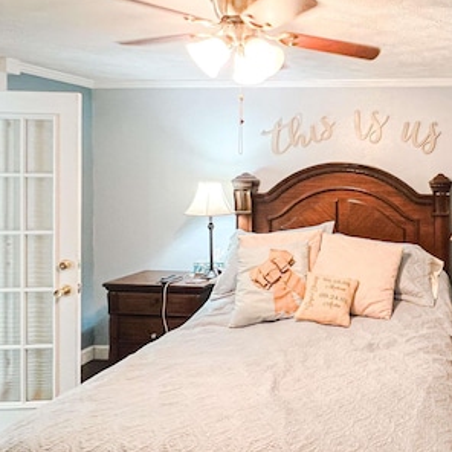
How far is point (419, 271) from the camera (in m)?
3.283
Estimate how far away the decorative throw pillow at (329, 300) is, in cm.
287.9
